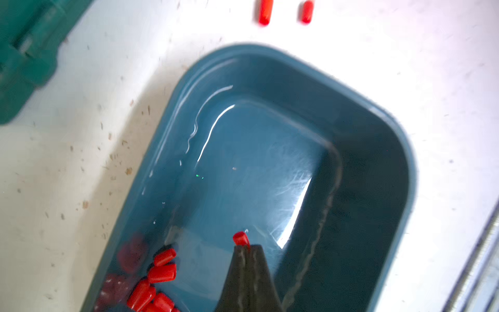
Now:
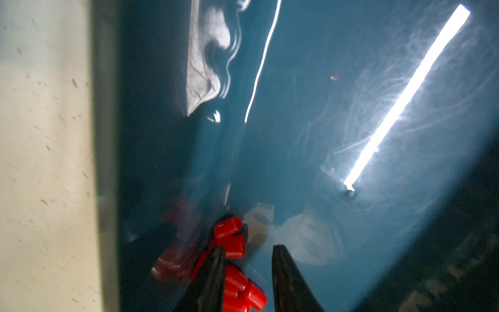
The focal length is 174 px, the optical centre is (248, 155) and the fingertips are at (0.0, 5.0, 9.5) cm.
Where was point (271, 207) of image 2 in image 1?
[199, 239]
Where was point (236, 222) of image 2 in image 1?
[172, 252]
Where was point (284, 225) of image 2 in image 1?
[207, 255]
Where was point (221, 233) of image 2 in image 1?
[159, 260]
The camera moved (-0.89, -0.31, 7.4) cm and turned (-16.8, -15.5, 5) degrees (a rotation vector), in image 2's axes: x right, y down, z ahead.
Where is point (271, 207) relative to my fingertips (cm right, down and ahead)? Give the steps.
In image 1: (199, 239)
Lens distortion: small, but non-square pixels can throw off triangulation
Depth by eye ≈ 10.5 cm
Right of the camera ≈ 1.4 cm
Down from the camera ≈ 2.9 cm
From the fingertips = (right, down, depth) - fingertips = (1.4, 2.9, 10.5) - (0.0, 5.0, 9.5) = (1.4, -2.1, 1.0) cm
If I closed now, would that point be between the fingertips? no
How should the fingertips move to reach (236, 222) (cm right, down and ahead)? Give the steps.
In image 1: (172, 252)
Lens distortion: small, but non-square pixels can throw off triangulation
Depth by eye ≈ 10.8 cm
Right of the camera ≈ -0.7 cm
Down from the camera ≈ 3.9 cm
From the fingertips = (right, down, depth) - fingertips = (-0.7, 3.9, 10.8) - (0.0, 5.0, 9.5) = (-0.7, -1.1, 1.3) cm
If I closed now, would that point be between the fingertips? no
